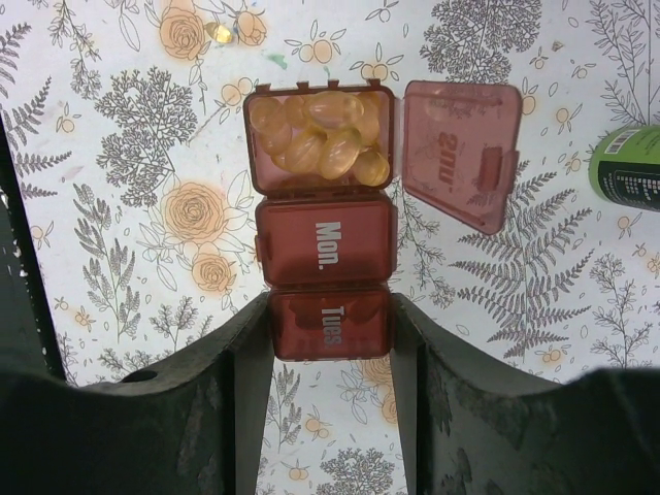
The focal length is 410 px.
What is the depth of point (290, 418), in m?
0.305
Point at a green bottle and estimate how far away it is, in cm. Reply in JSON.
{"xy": [624, 167], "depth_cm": 23.3}
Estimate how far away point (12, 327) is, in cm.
27.5
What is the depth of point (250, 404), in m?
0.102
